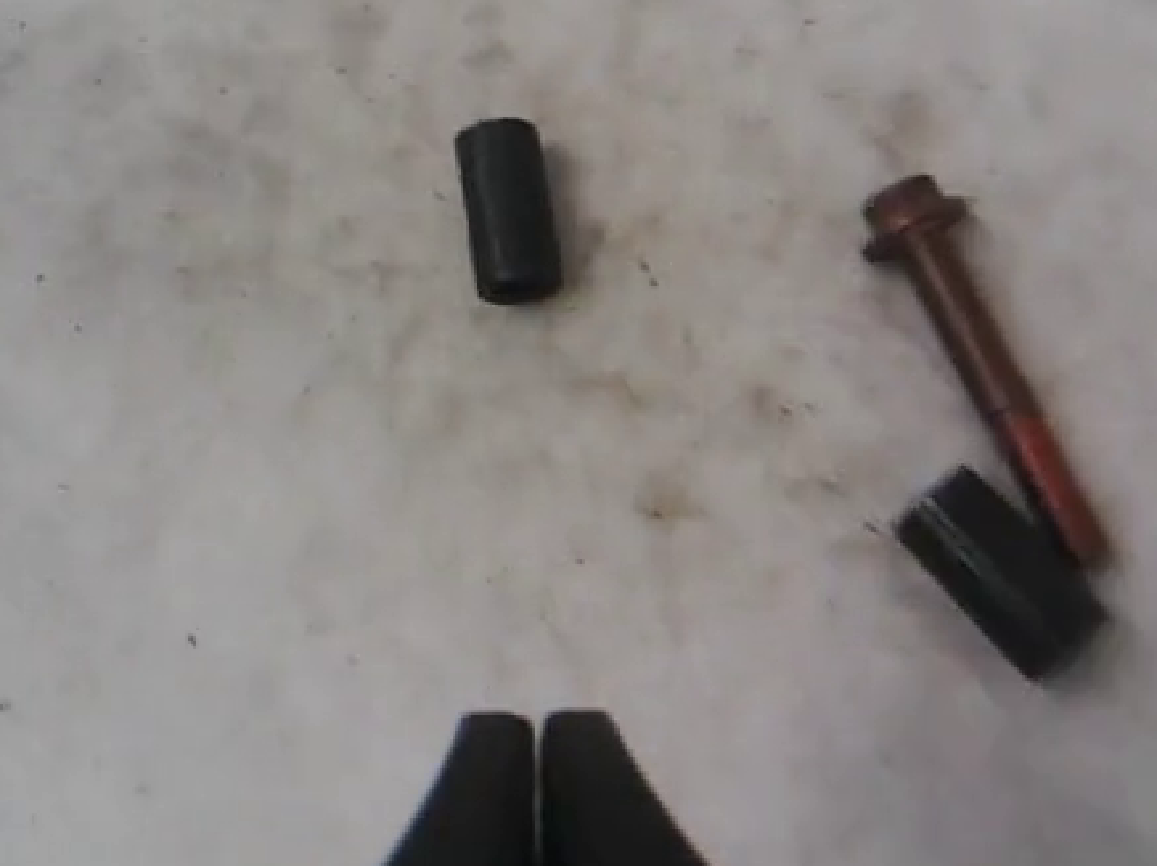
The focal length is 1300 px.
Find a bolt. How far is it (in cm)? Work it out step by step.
Position in the image: (909, 218)
Edge pixels: (896, 183), (1033, 510)
Apparent size = sqrt((1033 - 896)^2 + (510 - 183)^2) = 355 px
Actual size ≈ 6.4 cm
Distance from the camera = focal length * actual size / apparent size = 1300 * 6.4 / 355 = 23.4 cm
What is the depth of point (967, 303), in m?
0.237
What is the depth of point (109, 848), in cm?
27.4
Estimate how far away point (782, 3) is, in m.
0.269
